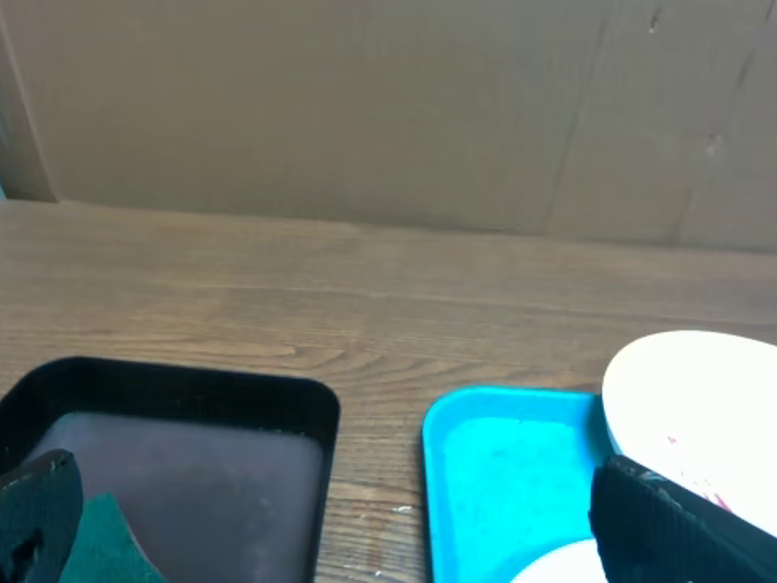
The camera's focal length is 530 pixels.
How far ahead of your fingertips is the tray at x=517, y=446, counting only the way the gripper faces? A rough figure will do. Say it as you would aloud. -> one hundred seventy-six millimetres
To get my fingers lined up with the tray at x=517, y=446, which way and how far do I move sideways? A rough figure will do. Say it as you would aloud. -> right one hundred ten millimetres
closer to the fingers: the white plate at x=729, y=412 or the green sponge at x=117, y=556 -> the green sponge
